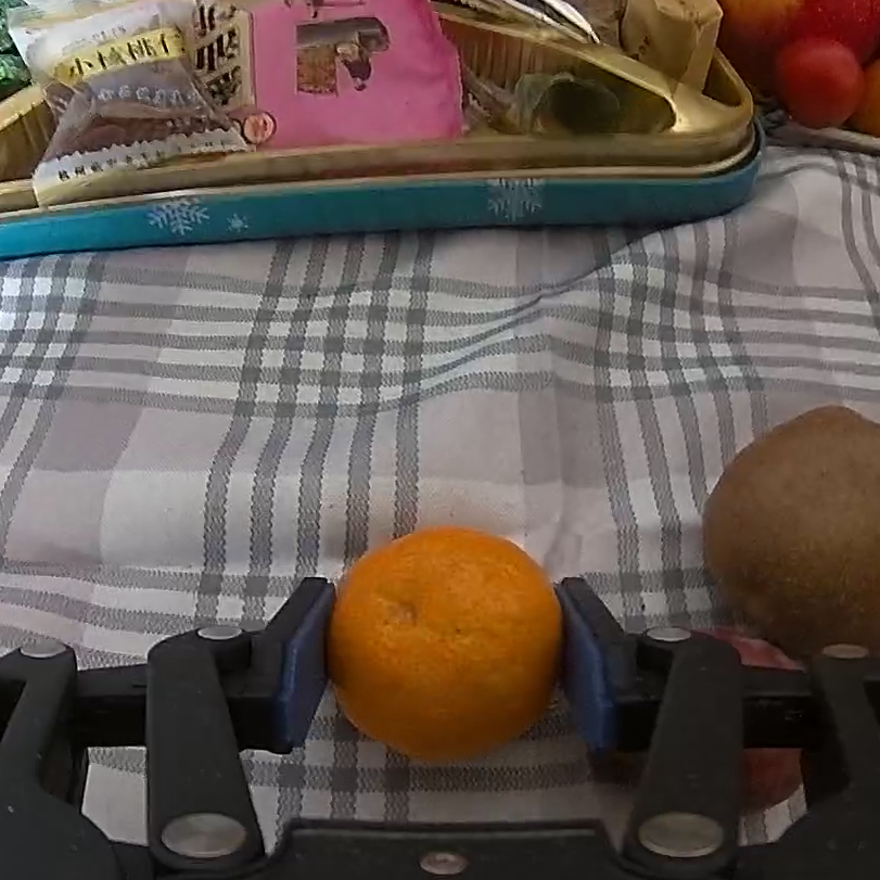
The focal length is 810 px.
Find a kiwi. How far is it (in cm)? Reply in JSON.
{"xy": [827, 521], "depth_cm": 14.8}
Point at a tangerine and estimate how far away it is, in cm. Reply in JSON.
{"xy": [447, 619], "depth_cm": 12.6}
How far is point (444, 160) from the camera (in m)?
0.228
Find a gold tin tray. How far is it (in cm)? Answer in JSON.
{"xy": [688, 134], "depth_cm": 23.4}
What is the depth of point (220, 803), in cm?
6.5
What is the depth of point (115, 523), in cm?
18.0
